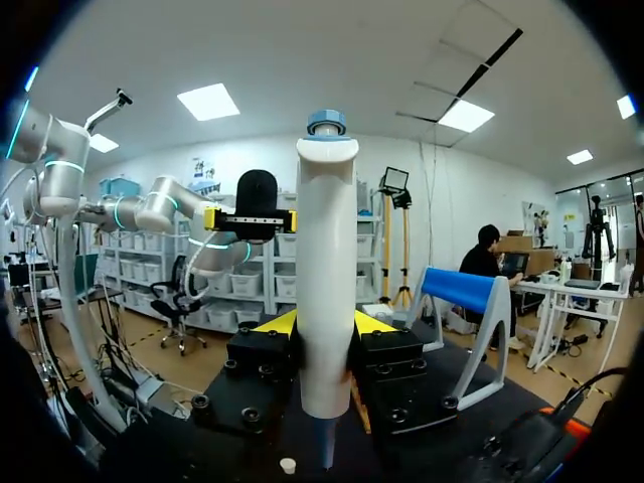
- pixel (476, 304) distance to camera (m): 0.31
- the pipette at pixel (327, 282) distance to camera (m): 0.08
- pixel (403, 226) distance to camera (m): 2.62
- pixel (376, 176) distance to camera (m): 2.70
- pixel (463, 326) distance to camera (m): 1.96
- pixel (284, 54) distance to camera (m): 1.30
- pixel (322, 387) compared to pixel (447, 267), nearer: pixel (322, 387)
